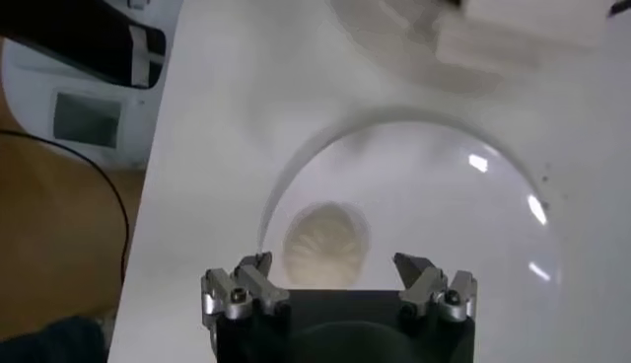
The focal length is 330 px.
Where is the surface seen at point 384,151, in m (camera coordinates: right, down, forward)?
(0.072, -0.037, 0.361)

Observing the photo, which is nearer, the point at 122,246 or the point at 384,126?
the point at 384,126

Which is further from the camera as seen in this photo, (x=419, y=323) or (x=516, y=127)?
(x=516, y=127)

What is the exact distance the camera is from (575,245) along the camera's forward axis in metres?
0.37

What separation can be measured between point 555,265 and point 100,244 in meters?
1.12

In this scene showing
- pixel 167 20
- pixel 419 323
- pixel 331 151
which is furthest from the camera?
pixel 167 20

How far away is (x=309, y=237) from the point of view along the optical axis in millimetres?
352

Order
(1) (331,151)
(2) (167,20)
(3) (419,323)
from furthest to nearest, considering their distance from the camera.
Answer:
(2) (167,20) → (1) (331,151) → (3) (419,323)

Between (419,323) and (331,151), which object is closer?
(419,323)

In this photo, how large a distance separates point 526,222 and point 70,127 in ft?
3.51

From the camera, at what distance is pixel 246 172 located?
1.180ft

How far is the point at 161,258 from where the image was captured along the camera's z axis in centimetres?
34.7

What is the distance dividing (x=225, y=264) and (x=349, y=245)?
0.14m

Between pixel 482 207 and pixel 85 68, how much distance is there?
893 millimetres

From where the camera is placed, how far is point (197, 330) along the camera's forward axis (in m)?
0.34

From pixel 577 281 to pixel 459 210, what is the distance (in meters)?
0.16

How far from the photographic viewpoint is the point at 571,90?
15.24 inches

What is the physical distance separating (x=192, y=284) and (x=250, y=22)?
30.0 centimetres

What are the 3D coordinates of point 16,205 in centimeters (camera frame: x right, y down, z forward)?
(-90.5, 6.1, 96.9)

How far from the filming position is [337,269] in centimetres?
35.3

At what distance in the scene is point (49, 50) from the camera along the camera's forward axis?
66.4 cm

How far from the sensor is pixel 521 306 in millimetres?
360

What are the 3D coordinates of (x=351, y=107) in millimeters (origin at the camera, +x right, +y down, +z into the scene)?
(37, -89, 372)
